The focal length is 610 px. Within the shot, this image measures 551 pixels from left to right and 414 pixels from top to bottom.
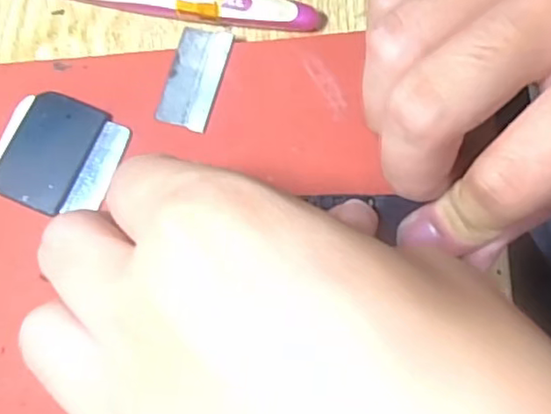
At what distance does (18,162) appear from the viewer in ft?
0.675

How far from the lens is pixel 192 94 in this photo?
21.7 centimetres

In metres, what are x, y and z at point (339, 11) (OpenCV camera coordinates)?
(0.025, -0.075, 0.235)

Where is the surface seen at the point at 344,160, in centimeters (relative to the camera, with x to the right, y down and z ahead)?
(2.4, -1.6, 21.1)

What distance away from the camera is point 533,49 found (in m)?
0.145

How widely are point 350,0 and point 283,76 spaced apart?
4.5 centimetres

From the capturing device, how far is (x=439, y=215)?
18.2cm

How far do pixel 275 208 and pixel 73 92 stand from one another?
13.1 cm

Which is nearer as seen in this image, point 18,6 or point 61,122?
point 61,122

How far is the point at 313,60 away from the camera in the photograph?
22.1 cm

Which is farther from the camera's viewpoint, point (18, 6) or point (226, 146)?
point (18, 6)

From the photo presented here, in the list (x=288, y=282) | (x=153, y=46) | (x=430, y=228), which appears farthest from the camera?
(x=153, y=46)

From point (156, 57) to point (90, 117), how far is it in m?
0.033

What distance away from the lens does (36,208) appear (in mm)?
202

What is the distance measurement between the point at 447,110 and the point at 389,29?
0.027m

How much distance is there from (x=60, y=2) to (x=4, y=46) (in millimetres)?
27

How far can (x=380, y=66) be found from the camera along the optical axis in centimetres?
16.1

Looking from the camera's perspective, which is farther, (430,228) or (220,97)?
(220,97)

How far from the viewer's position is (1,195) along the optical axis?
20.3 centimetres

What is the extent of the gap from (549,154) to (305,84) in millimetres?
96

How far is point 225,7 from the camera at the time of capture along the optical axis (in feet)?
0.725

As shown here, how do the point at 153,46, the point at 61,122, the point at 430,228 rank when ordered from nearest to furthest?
1. the point at 430,228
2. the point at 61,122
3. the point at 153,46

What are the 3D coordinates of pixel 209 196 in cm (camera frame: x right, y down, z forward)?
(-1.3, -0.2, 11.5)
